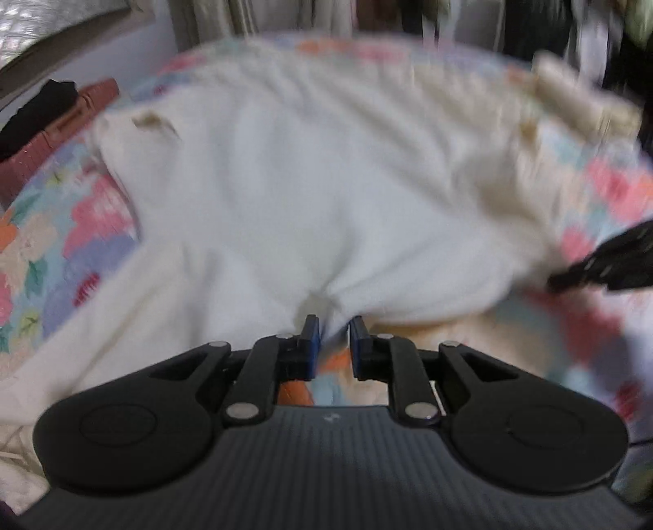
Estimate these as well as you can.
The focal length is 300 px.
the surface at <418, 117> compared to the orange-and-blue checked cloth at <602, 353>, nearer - Not visible
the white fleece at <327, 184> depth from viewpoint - 305 mm
